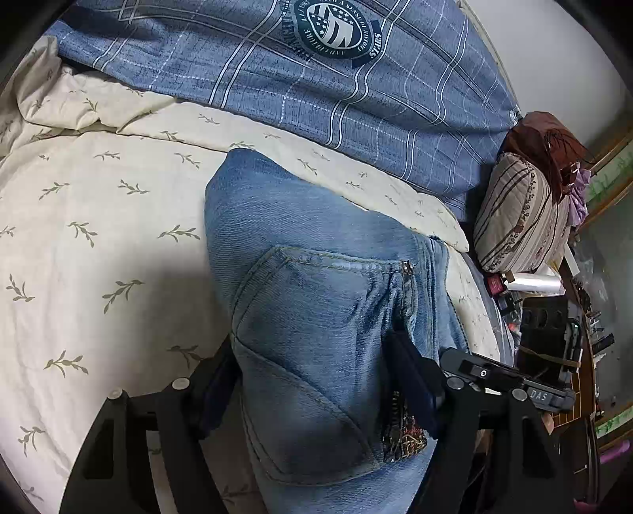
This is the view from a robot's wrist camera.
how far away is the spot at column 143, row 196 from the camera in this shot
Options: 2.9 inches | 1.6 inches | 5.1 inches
5.1 inches
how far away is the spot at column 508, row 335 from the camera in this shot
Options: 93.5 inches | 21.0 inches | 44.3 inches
21.0 inches
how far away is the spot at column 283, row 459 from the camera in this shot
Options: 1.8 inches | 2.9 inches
2.9 inches
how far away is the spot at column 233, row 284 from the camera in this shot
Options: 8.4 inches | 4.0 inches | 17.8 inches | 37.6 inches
4.0 inches
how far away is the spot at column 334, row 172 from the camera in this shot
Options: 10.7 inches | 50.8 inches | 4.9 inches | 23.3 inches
10.7 inches
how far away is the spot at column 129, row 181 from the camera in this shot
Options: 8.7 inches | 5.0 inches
5.0 inches
